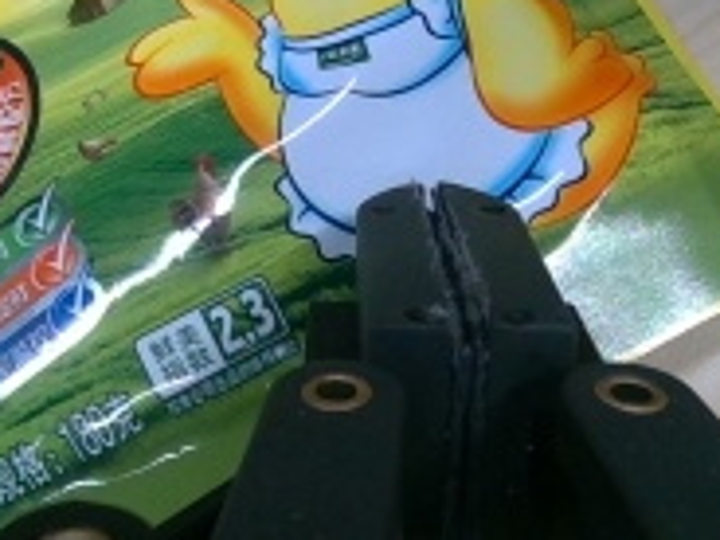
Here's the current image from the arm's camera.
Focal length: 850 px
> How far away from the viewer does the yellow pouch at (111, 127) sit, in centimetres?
12.0 centimetres from the camera.
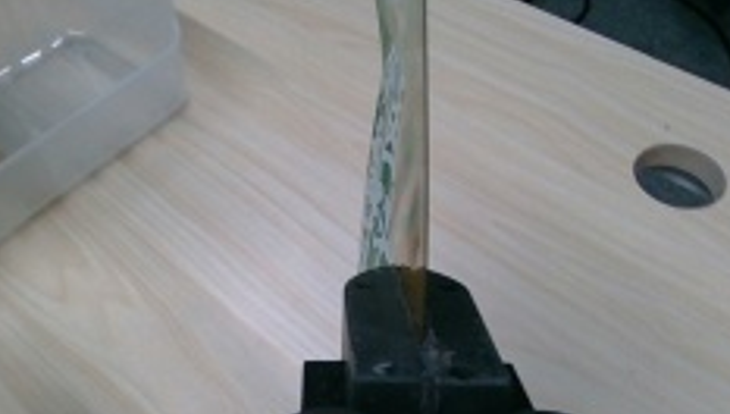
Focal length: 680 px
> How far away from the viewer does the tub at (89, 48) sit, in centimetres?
48.3 centimetres from the camera.
